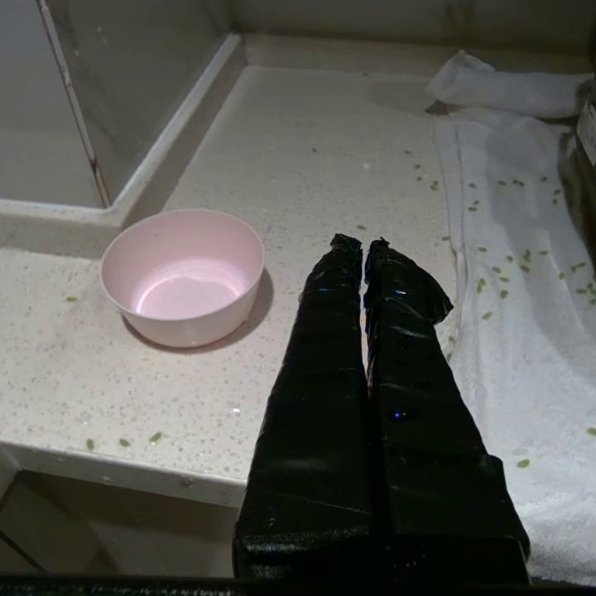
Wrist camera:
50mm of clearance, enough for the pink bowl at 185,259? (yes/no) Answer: no
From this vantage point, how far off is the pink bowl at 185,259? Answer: 445mm
